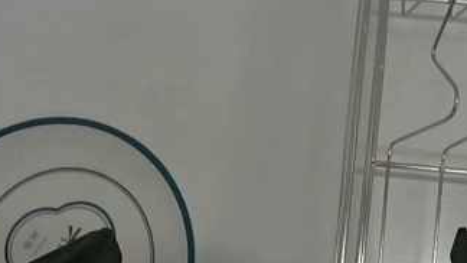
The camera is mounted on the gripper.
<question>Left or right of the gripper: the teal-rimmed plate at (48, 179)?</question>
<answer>left</answer>
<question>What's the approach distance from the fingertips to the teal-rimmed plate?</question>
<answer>about 14.9 centimeters</answer>
